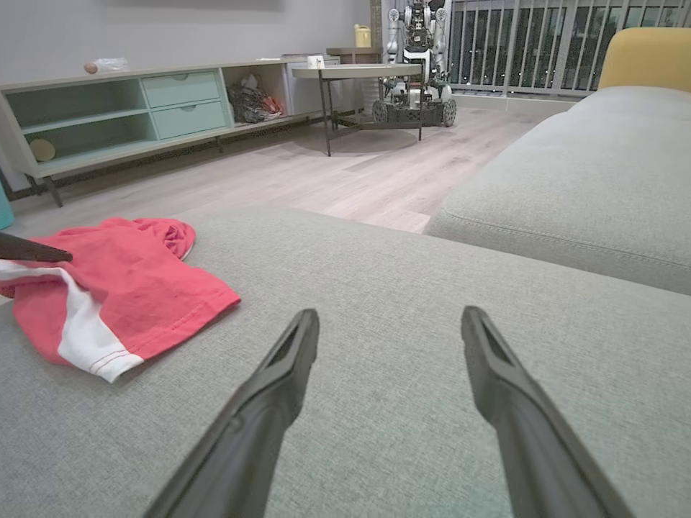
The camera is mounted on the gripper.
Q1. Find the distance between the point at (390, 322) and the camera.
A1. Around 0.9 feet.

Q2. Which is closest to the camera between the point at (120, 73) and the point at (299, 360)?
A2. The point at (299, 360) is nearer.

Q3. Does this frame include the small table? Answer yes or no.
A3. Yes.

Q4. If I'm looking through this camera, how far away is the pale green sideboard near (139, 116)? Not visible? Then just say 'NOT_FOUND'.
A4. The depth is 6.6 feet.

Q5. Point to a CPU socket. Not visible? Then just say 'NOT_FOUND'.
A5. NOT_FOUND

